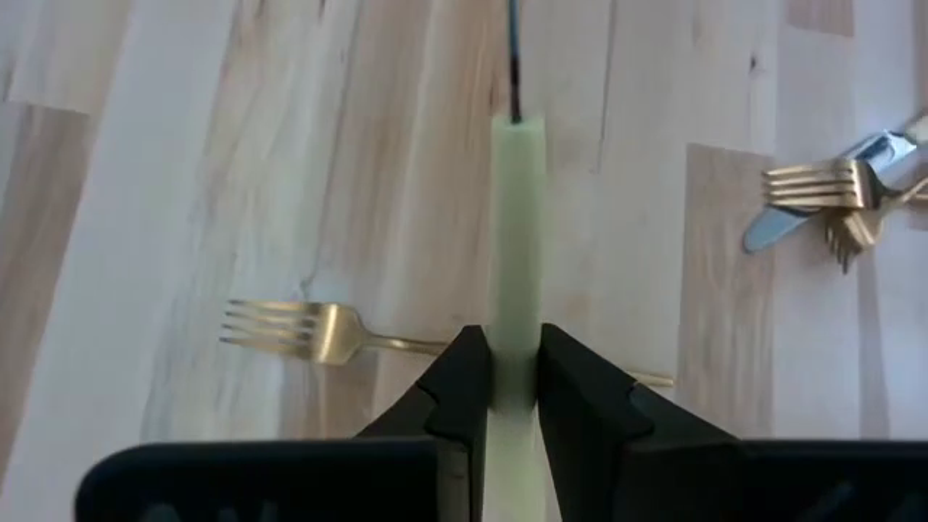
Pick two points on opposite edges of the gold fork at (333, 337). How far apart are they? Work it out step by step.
Actual size ≈ 2.5 cm
Edges: (328, 365), (340, 305)
Size in the image = √((340 − 328)² + (365 − 305)²) = 61 px
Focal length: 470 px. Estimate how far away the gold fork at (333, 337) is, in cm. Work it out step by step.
Distance from the camera = focal length × actual size / size in the image = 470 × 2.5 / 61 = 19.3 cm
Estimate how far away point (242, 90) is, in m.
0.207
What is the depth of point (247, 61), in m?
0.209
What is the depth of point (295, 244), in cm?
19.9
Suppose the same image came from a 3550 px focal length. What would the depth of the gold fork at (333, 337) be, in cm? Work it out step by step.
Distance from the camera = focal length × actual size / size in the image = 3550 × 2.5 / 61 = 145.5 cm
